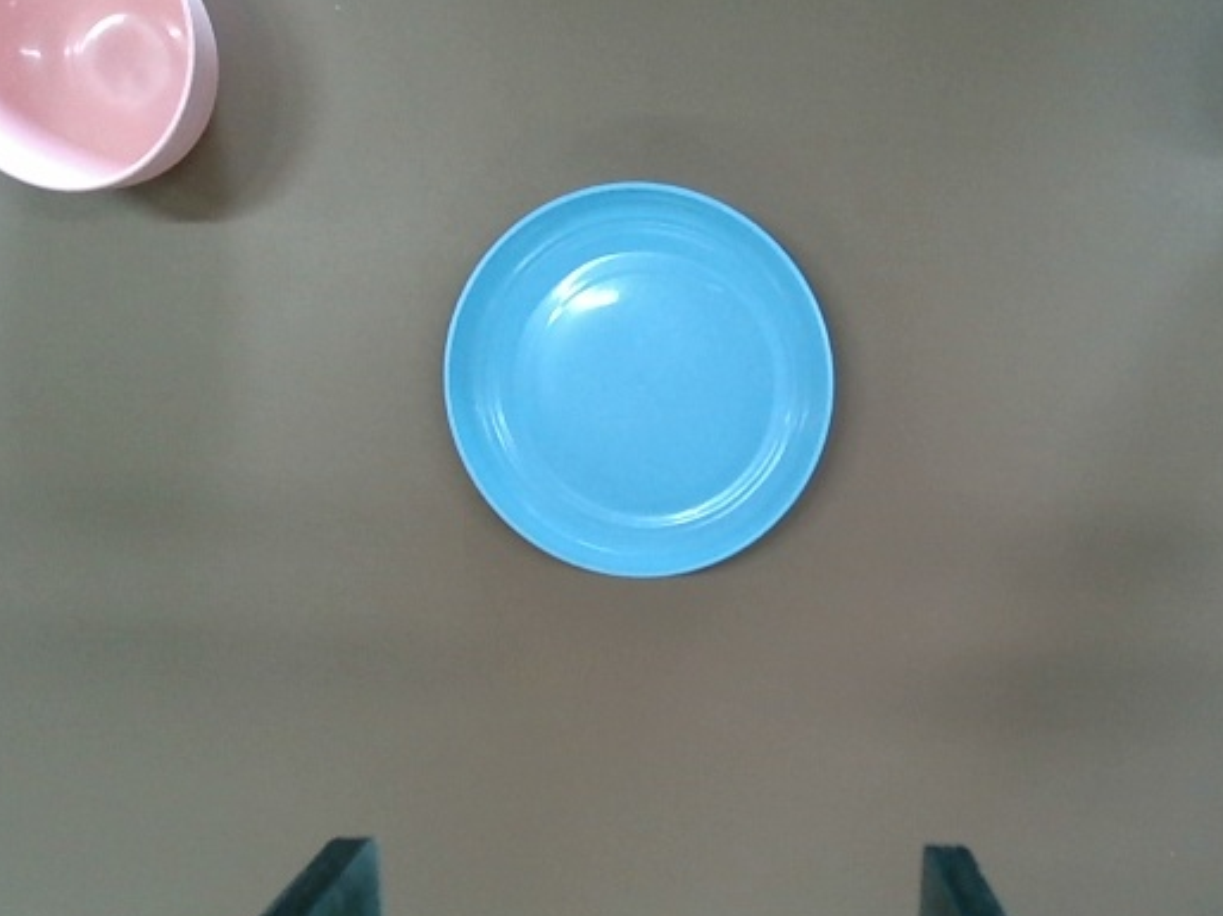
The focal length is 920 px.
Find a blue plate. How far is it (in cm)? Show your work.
Pixel: (638, 379)
Edge pixels: (638, 184), (638, 576)
Span in pixels = 576 - 184 = 392 px
True span: about 20.0 cm
Depth = focal length * true span / span in pixels = 920 * 20.0 / 392 = 46.9 cm
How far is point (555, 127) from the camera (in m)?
0.469
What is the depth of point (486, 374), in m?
0.482
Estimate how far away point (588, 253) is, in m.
0.471
